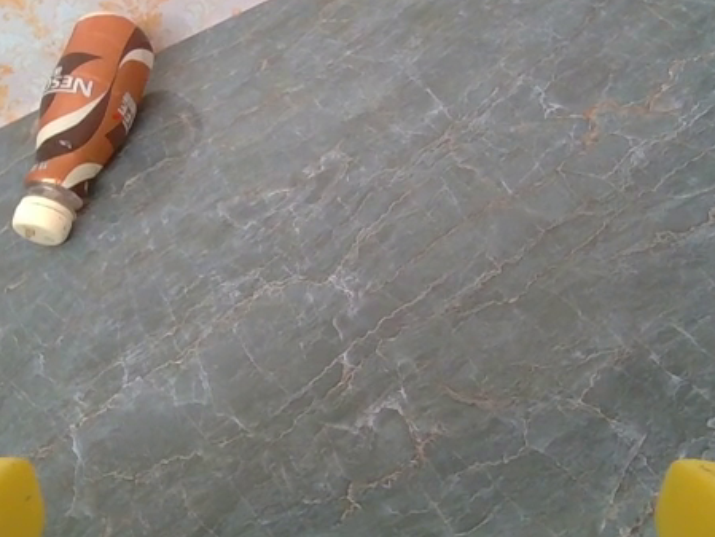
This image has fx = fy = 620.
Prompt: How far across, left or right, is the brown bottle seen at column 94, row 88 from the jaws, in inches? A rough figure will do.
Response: 6 inches left

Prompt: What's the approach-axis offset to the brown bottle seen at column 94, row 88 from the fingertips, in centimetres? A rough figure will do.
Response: around 34 centimetres

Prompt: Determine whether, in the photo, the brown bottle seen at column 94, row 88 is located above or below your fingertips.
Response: above

